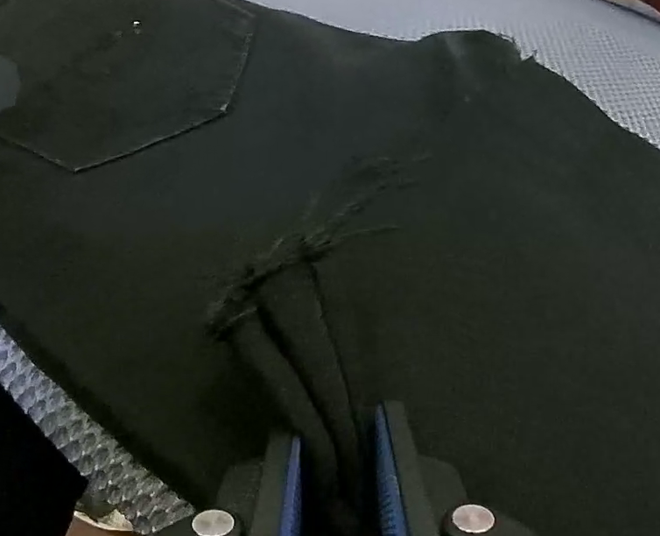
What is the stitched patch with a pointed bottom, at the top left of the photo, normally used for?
It is a pocket, used for holding small personal items.
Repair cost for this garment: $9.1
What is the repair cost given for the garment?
$9.1
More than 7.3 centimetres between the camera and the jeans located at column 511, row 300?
Yes
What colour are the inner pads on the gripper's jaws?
Blue
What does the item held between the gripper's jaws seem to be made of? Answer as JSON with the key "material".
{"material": "fabric"}
